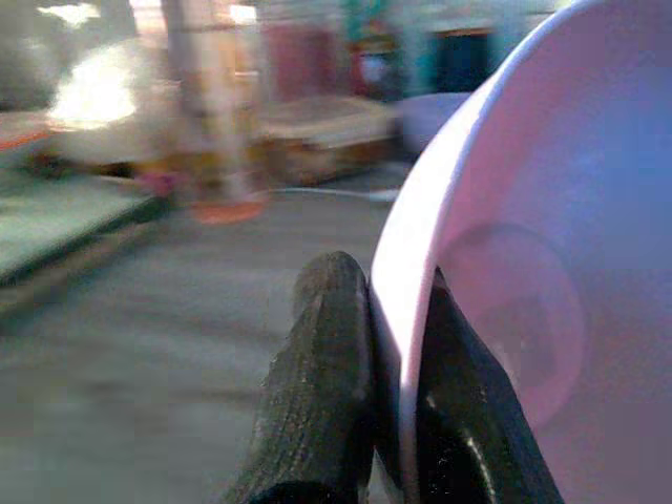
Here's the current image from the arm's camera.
The distance from the camera to the point at 255,314 is 0.287 m.
The distance from the camera to the point at 609,299 is 0.141 m.
The distance from the camera to the point at 590,303 is 0.140 m.
The distance from the camera to the point at 300,307 is 0.072 m.
The distance from the camera to the point at 72,250 is 0.346 m.
The distance from the camera to the point at 449,372 is 0.061 m.
In camera coordinates, the point at 296,207 has a depth of 0.438 m.
